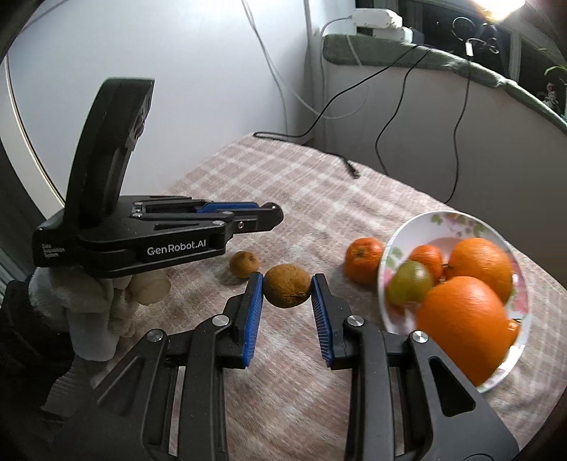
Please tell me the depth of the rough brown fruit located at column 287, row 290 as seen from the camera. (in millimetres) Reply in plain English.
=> Looking through the camera, the rough brown fruit located at column 287, row 290 is about 114 millimetres away.
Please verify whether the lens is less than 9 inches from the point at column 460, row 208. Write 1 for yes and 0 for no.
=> 0
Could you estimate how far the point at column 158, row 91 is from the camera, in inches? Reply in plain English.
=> The point at column 158, row 91 lies at roughly 10.0 inches from the camera.
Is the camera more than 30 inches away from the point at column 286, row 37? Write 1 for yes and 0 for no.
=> 0
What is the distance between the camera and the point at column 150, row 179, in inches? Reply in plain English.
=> Along the camera's viewing axis, the point at column 150, row 179 is 12.3 inches out.
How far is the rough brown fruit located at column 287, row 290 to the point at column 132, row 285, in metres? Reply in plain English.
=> In the real scene, the rough brown fruit located at column 287, row 290 and the point at column 132, row 285 are separated by 0.109 metres, point to point.
